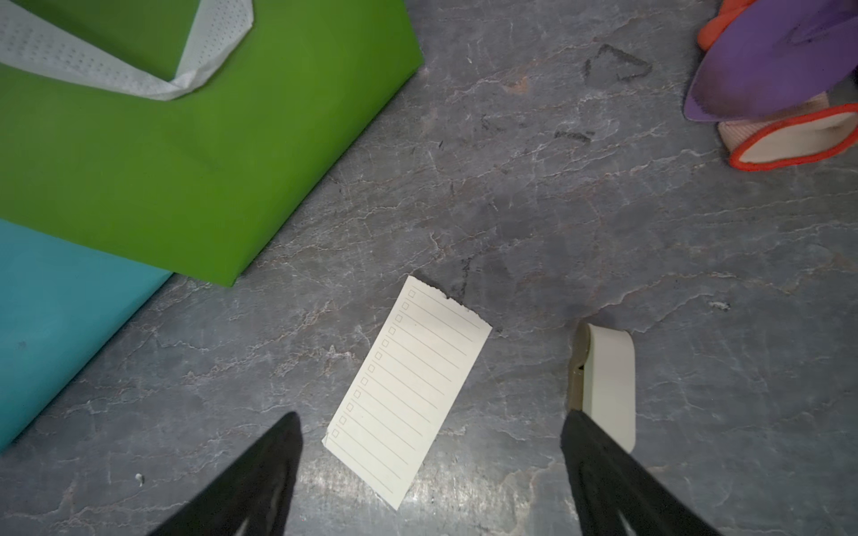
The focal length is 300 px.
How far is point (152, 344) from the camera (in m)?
0.262
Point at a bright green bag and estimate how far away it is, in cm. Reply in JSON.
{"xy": [185, 162], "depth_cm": 16.9}
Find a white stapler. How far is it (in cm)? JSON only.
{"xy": [608, 380], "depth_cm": 16.8}
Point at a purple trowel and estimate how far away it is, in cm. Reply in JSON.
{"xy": [766, 70], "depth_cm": 20.5}
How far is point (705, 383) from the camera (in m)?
0.190
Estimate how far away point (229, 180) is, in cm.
19.3
